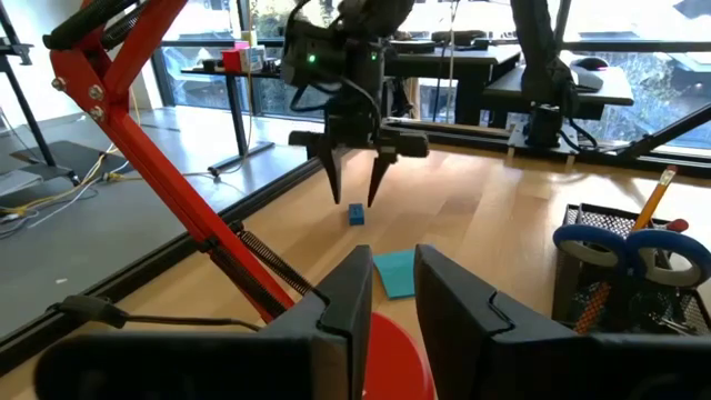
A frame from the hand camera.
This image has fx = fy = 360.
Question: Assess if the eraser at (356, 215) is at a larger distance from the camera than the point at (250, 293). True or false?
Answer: True.

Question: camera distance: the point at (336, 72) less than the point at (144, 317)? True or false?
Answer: False.

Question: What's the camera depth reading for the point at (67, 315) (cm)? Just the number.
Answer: 33.1

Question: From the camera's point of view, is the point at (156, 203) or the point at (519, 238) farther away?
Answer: point at (156, 203)

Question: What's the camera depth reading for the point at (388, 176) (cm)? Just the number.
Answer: 64.5

